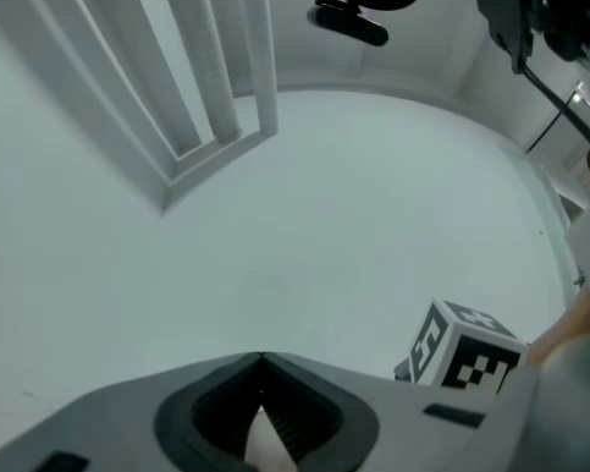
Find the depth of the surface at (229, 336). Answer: That's 47.3 cm.
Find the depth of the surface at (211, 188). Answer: That's 73.4 cm.
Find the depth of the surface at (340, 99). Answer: That's 109.2 cm.
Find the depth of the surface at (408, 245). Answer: That's 63.3 cm.
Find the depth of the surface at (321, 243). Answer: That's 62.4 cm.
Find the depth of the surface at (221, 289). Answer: That's 54.2 cm.
